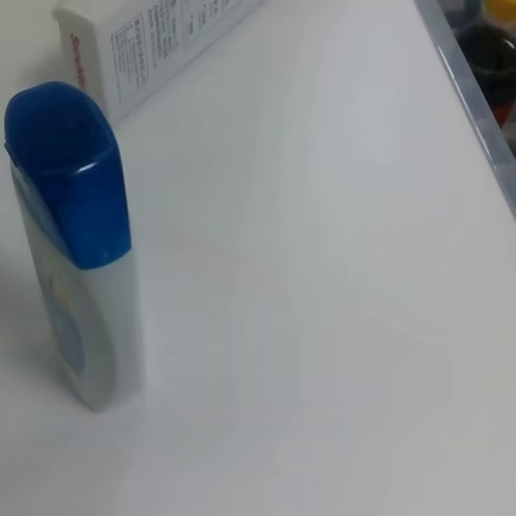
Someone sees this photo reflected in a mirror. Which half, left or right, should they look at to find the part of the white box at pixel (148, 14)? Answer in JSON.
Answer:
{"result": "right"}
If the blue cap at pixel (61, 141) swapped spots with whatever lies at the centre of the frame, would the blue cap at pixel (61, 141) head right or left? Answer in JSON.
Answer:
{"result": "right"}
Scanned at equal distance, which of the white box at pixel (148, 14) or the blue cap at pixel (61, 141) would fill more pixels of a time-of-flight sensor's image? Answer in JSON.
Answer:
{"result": "the white box"}
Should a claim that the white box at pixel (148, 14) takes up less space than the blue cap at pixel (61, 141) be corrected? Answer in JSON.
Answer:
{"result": "yes"}
